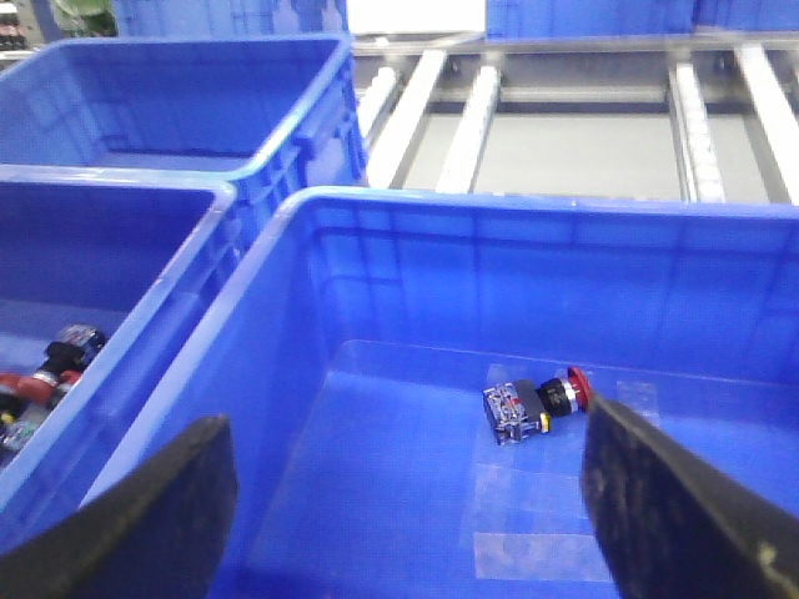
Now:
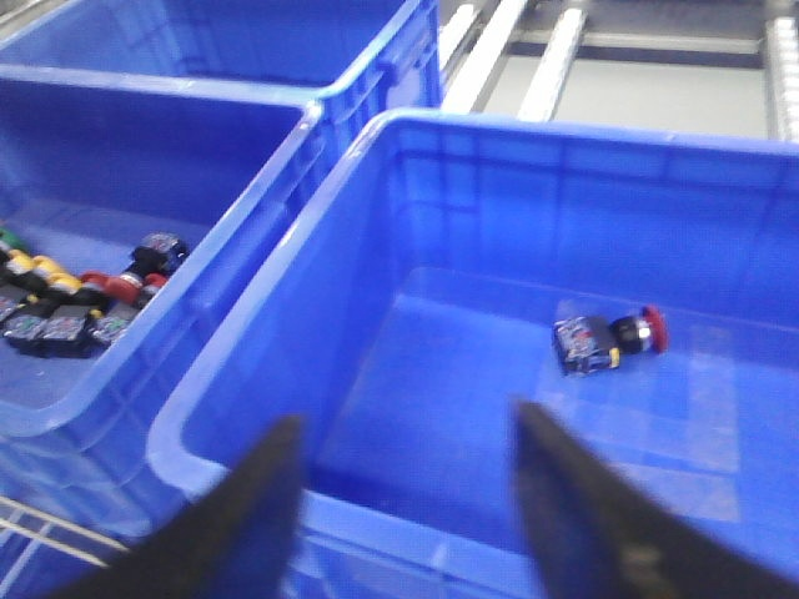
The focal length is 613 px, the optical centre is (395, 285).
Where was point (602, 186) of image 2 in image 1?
[516, 253]
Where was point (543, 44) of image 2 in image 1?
[463, 102]
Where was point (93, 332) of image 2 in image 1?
[3, 439]
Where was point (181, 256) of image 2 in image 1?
[100, 345]
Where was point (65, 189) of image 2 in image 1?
out of view
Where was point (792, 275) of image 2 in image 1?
[705, 326]
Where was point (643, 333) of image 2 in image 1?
[570, 395]
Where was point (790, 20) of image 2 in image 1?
[690, 67]
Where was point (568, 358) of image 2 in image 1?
[499, 427]
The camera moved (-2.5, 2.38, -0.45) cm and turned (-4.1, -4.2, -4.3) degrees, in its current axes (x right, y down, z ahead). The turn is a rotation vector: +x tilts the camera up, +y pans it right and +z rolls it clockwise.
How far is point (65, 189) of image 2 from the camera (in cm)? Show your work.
In image 1: out of view, so can't triangulate
Depth ≈ 69.0 cm
